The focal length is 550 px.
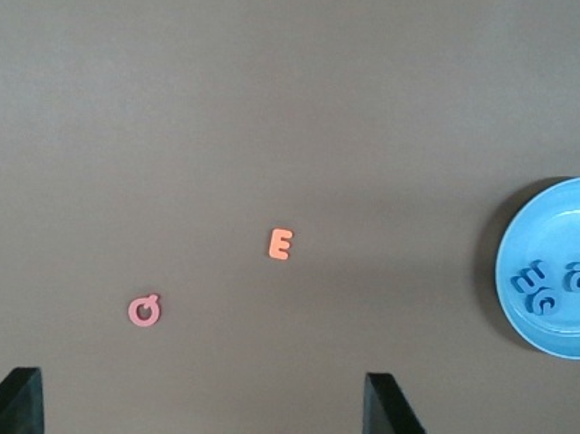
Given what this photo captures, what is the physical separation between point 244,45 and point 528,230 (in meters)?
0.361

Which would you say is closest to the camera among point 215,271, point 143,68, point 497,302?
point 143,68

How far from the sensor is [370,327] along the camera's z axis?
617 mm

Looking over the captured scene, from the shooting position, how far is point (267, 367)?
0.612 meters

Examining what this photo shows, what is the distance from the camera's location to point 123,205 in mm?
569

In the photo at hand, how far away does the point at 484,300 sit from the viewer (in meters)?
0.627

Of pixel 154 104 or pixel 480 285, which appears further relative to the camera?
pixel 480 285

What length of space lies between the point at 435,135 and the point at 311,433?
0.356 m

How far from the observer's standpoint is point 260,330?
60.5 centimetres

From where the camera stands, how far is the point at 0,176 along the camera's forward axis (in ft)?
1.805

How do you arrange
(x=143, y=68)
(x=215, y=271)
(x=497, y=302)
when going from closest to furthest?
(x=143, y=68) → (x=215, y=271) → (x=497, y=302)

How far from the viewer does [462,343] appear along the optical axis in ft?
2.071

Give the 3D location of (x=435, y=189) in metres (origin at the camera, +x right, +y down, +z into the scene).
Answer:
(0.154, -0.030, 0.602)

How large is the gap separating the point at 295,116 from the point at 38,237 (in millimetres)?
303

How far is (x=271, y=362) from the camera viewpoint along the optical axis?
2.007ft

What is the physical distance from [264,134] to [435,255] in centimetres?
22.8

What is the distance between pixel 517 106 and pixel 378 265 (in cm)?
22.4

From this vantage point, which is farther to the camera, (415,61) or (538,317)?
(538,317)

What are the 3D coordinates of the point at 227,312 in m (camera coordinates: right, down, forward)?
(-0.069, 0.103, 0.598)

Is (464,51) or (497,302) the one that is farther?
(497,302)

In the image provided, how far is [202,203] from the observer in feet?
1.896

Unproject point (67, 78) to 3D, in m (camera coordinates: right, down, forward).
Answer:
(-0.232, -0.144, 0.543)

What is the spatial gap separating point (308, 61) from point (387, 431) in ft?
1.600
